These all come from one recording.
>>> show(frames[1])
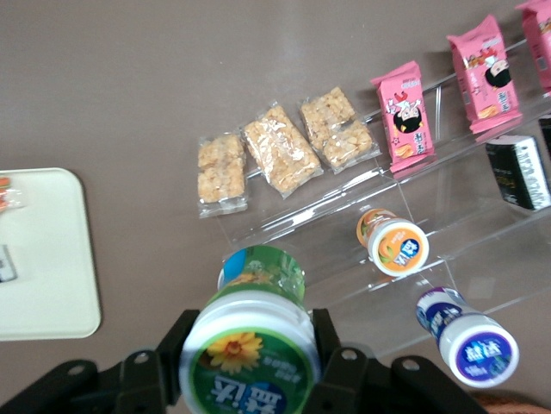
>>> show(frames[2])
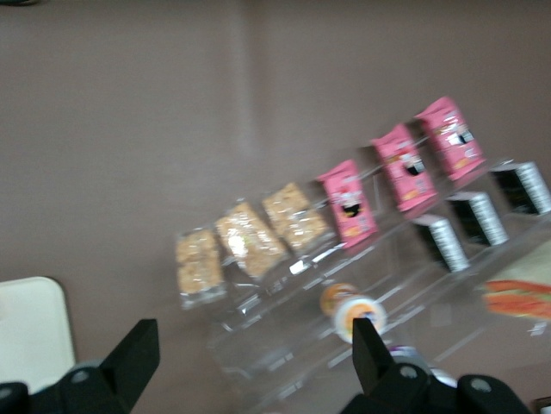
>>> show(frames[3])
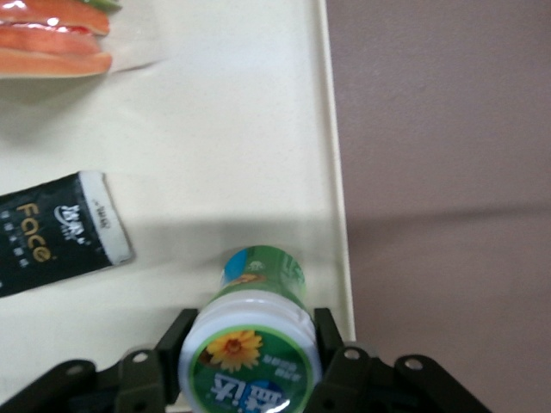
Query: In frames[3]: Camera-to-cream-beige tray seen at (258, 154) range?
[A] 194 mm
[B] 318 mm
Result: A
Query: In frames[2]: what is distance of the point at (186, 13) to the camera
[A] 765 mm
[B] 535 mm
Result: B
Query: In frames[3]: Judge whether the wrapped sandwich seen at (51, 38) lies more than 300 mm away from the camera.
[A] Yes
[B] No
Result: B
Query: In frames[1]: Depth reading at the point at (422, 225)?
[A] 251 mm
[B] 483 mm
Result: B
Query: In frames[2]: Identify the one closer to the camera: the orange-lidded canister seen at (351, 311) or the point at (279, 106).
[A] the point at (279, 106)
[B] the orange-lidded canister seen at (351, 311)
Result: B
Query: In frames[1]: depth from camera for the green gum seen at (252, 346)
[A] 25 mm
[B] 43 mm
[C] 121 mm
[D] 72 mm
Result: C
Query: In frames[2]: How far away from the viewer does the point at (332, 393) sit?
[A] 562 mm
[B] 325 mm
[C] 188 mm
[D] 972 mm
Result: A
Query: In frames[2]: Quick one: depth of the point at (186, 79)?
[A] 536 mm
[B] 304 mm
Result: A
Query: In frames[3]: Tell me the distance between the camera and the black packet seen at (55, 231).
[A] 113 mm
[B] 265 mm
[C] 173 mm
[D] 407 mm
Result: C
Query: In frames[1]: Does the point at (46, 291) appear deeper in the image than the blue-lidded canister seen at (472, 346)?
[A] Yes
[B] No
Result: A
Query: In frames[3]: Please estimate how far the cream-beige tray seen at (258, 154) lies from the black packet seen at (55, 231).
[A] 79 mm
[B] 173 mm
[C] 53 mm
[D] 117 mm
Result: D
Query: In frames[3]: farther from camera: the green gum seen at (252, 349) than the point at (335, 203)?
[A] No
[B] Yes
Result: A
